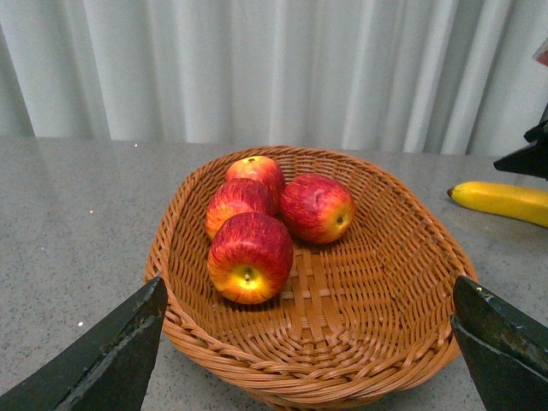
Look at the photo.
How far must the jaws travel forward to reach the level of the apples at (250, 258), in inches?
4.6 in
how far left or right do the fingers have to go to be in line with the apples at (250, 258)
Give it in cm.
left: 2.5 cm
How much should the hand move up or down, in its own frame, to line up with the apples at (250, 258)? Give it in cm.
down: 8.1 cm
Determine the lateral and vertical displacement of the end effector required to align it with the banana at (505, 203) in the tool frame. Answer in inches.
right: 11.4 in and down: 5.5 in
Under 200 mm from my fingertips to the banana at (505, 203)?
no
